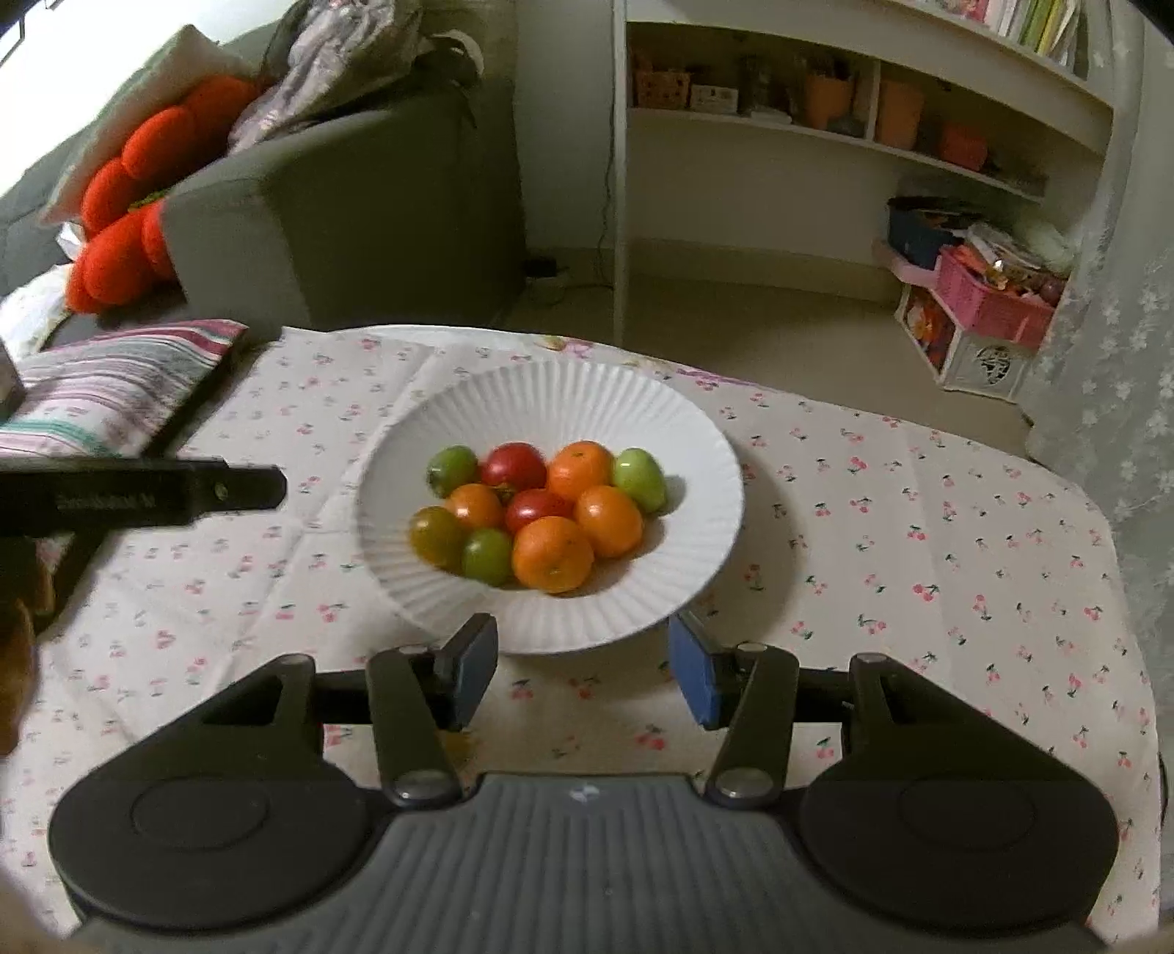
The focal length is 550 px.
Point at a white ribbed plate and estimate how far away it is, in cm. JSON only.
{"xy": [548, 405], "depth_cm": 35.3}
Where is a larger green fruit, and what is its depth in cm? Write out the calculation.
Location: (454, 468)
Endpoints: (428, 482), (476, 456)
Span in pixels = √((476 − 428)² + (482 − 456)²) = 55 px
True span ≈ 3.1 cm
Depth = focal length × true span ÷ span in pixels = 550 × 3.1 ÷ 55 = 31.0 cm
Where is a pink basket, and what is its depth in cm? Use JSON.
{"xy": [992, 312], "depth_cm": 79.2}
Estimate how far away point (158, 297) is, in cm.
51.4
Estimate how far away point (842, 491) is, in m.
0.335
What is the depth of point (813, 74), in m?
0.777
